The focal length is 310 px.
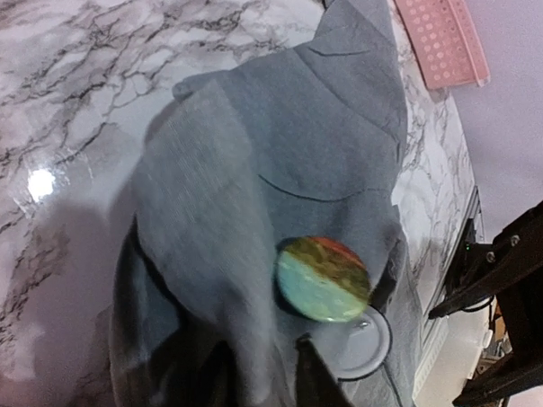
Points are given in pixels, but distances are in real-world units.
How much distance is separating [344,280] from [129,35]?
0.17 meters

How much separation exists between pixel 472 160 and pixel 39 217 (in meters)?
0.72

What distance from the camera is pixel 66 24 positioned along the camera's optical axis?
0.12 m

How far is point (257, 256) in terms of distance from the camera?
0.401 ft

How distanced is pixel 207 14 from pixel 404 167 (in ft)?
0.86

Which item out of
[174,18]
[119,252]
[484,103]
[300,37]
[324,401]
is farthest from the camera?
[484,103]

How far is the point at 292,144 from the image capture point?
0.21 metres

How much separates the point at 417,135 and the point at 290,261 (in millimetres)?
316

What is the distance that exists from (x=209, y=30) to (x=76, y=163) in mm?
117

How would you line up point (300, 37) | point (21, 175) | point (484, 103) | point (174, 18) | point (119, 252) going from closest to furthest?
point (21, 175)
point (119, 252)
point (174, 18)
point (300, 37)
point (484, 103)

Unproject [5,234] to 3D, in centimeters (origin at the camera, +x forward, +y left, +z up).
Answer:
(10.2, 12.0, -1.5)

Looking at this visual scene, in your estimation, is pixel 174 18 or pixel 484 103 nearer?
pixel 174 18

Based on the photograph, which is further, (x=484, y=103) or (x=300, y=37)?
(x=484, y=103)

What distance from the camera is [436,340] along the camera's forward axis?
438mm

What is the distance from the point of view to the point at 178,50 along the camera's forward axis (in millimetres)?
160

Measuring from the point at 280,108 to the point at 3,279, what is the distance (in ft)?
0.64

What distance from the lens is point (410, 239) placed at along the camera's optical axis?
0.33 metres

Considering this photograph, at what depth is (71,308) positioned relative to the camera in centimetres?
12.0

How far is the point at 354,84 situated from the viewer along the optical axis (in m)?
0.25

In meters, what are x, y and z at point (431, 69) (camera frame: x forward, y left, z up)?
(0.378, -0.237, 0.194)

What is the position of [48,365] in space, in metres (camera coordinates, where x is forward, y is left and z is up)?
(0.108, 0.108, -0.080)

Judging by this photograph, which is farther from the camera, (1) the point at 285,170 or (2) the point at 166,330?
(1) the point at 285,170

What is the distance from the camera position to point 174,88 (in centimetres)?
15.9
